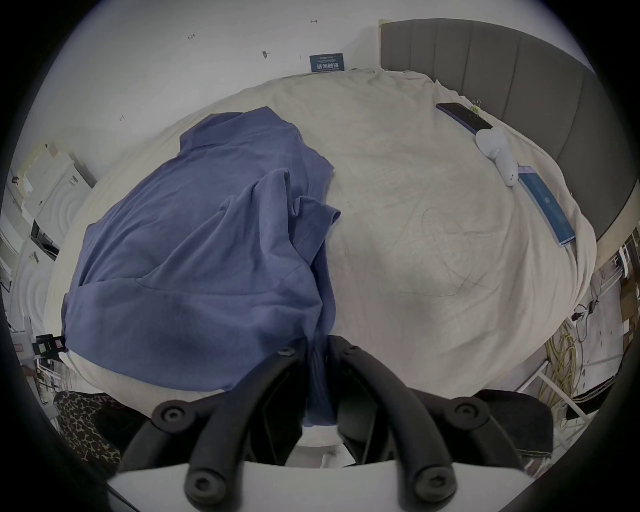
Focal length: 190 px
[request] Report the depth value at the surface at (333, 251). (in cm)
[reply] approximately 15.3 cm
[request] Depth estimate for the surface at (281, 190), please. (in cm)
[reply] approximately 16.5 cm
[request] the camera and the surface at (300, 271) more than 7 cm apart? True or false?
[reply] true
